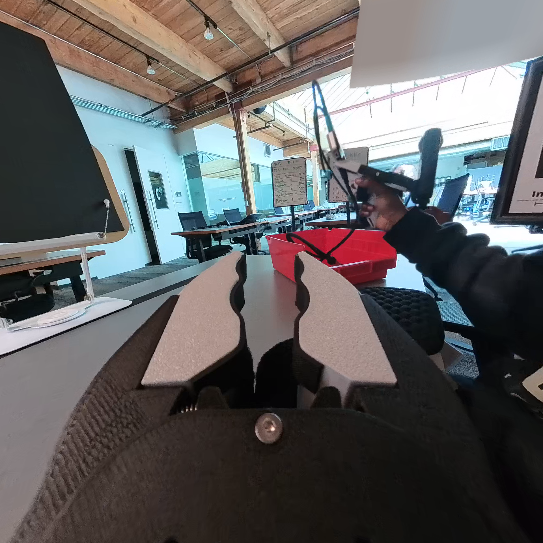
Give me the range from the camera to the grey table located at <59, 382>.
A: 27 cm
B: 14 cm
A
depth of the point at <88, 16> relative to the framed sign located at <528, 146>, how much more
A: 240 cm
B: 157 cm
A
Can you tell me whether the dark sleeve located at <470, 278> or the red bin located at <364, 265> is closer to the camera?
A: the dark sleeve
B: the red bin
A
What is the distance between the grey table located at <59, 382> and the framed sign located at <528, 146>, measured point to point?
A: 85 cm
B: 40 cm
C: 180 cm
A
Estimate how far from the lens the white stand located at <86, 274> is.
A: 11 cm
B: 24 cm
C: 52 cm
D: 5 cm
C
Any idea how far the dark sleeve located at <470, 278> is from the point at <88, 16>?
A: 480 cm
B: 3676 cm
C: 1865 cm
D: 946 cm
A
